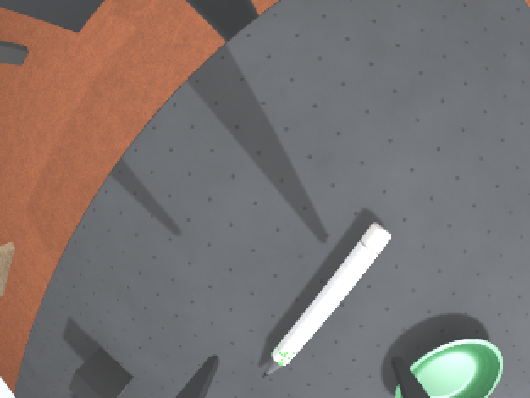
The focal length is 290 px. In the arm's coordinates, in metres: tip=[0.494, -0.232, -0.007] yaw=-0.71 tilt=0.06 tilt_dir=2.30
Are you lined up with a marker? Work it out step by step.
Marker: pixel (331, 295)
Spot straight below the gripper: (311, 312)
Gap right in the picture ≈ 0.010 m
Gap up in the picture ≈ 0.011 m
Picture right, in the arm's axes = (cos(yaw), sin(yaw)) = (cos(-0.71), sin(-0.71)) = (0.758, -0.652)
Picture up, in the arm's axes = (-sin(yaw), cos(yaw)) = (0.652, 0.758)
Move = gap right × picture right + gap up × picture up = 0.010 × (0.758, -0.652) + 0.011 × (0.652, 0.758) = (0.015, 0.002) m
Goal = tip + move = (0.494, -0.232) + (0.015, 0.002) = (0.509, -0.230) m
Distance to move = √(0.015² + 0.002²) = 0.015 m
Lined up (within 0.02 m)? 0.015 < 0.02, so yes
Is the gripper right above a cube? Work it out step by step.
Cube: pixel (100, 381)
Spot straight below the gripper: (311, 312)
Gap right in the picture ≈ -0.170 m
Gap up in the picture ≈ -0.076 m
Picture right, in the arm's axes = (cos(yaw), sin(yaw)) = (cos(-0.71), sin(-0.71)) = (0.758, -0.652)
Picture up, in the arm's axes = (-sin(yaw), cos(yaw)) = (0.652, 0.758)
Move = gap right × picture right + gap up × picture up = -0.170 × (0.758, -0.652) + (-0.076) × (0.652, 0.758) = (-0.178, 0.053) m
Goal = tip + move = (0.494, -0.232) + (-0.178, 0.053) = (0.316, -0.179) m
Distance to move = √((-0.178)² + 0.053²) = 0.186 m
Lined up (within 0.02 m)? 0.186 ≥ 0.02, so no
